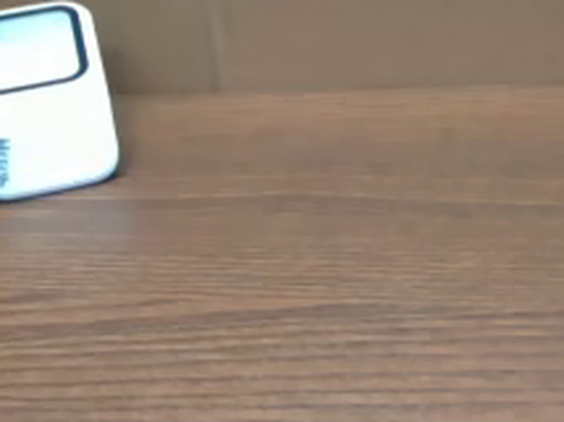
Tell me the depth offset from the spot at pixel x=127, y=326 to the spot at pixel x=187, y=38.
Answer: 22.4cm.
What's the depth to the spot at pixel x=436, y=402?
Answer: 35.7cm.
Let me know the depth of the spot at pixel x=221, y=208.
Answer: 50.2cm.
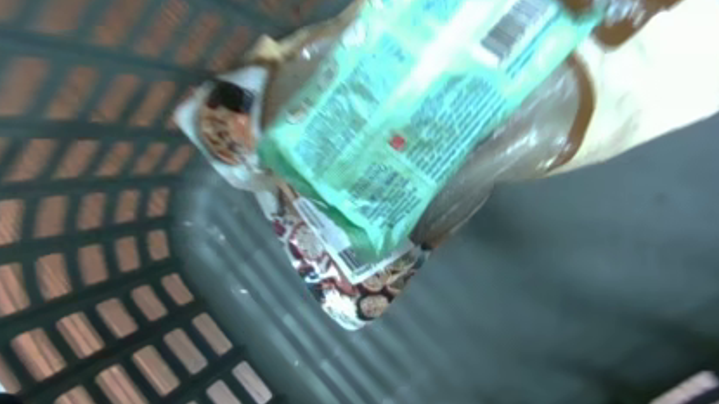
Tell me the depth offset from the spot at pixel x=406, y=111 to the spot at pixel x=366, y=273.
Answer: 3.8cm.
What's the depth to the spot at pixel x=690, y=356?
Answer: 24.8cm.
Let me know the depth of the spot at pixel x=479, y=58.
Answer: 21.9cm.
